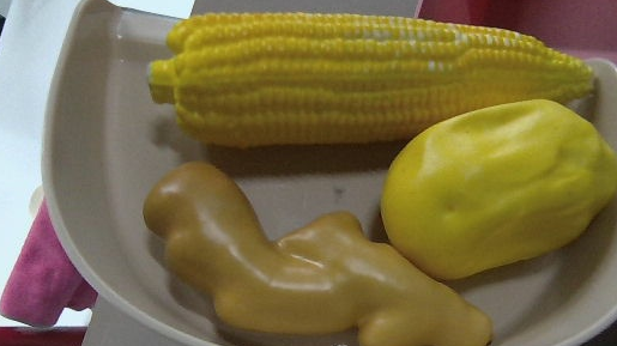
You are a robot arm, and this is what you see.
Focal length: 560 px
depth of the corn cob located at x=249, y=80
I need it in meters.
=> approx. 0.199 m
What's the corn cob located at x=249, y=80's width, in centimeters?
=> approx. 4.6 cm
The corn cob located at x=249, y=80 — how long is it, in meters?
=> approx. 0.173 m
